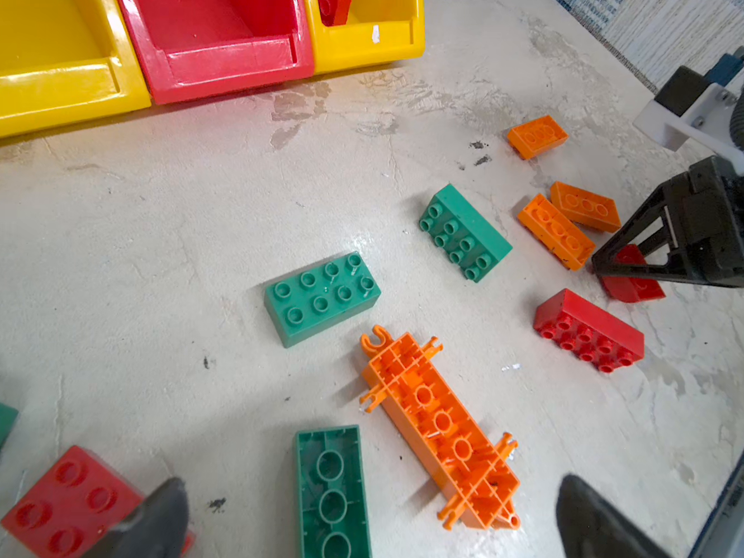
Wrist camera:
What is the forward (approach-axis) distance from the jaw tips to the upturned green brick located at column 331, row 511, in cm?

5.0 centimeters.

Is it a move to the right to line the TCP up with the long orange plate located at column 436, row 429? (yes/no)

Yes.

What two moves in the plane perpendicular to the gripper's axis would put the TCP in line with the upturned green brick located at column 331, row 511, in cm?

1.7 centimeters to the left, 8.2 centimeters down.

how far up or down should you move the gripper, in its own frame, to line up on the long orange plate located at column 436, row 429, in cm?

7.2 centimeters down.

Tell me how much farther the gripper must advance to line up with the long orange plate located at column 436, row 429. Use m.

0.085 meters.

